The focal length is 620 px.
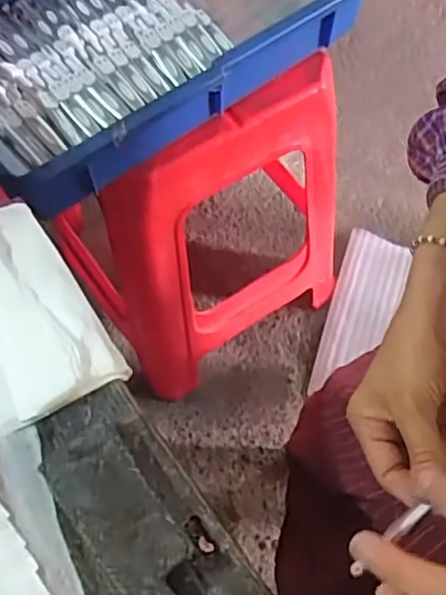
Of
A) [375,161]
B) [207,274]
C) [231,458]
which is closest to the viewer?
[231,458]

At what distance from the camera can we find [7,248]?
36.7cm

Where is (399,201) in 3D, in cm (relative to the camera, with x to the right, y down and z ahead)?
(31.9, -17.3, 110.3)

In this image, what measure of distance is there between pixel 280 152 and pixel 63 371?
1.381 ft

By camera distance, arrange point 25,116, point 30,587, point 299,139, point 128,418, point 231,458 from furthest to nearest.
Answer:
point 231,458 > point 299,139 > point 25,116 > point 128,418 > point 30,587

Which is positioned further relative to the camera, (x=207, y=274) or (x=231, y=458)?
(x=207, y=274)

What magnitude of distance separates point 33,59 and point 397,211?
70.0 cm

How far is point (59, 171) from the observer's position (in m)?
0.52

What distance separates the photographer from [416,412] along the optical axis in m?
0.32

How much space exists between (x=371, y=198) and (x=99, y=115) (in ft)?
2.09

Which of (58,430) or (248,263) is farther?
(248,263)

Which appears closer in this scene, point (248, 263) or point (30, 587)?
point (30, 587)

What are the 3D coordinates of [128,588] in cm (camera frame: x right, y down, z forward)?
(-4.2, 13.0, 27.6)

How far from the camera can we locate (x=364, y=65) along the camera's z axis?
1.23 m

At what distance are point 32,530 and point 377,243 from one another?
0.85 metres

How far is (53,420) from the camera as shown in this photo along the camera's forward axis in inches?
13.02

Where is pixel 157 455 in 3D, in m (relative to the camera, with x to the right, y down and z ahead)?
(-0.033, 0.081, 0.317)

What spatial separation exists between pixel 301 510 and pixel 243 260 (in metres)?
0.62

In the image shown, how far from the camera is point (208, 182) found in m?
0.64

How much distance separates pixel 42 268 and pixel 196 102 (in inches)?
10.26

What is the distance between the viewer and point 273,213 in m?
1.10

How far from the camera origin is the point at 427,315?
0.33 metres

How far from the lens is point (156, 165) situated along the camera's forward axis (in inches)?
23.16
